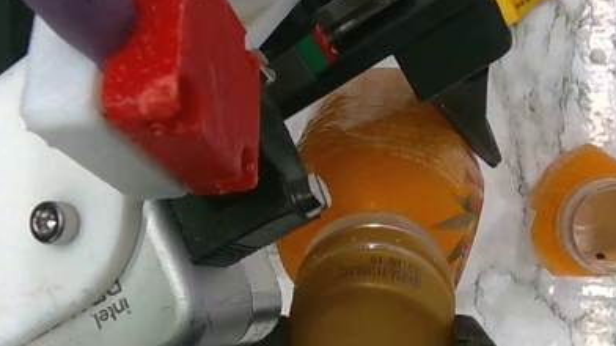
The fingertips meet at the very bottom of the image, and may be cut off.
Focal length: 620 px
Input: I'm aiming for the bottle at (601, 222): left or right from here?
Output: right
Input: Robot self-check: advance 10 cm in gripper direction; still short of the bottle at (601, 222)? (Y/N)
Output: N.
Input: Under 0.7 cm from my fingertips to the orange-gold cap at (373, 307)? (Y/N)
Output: N.
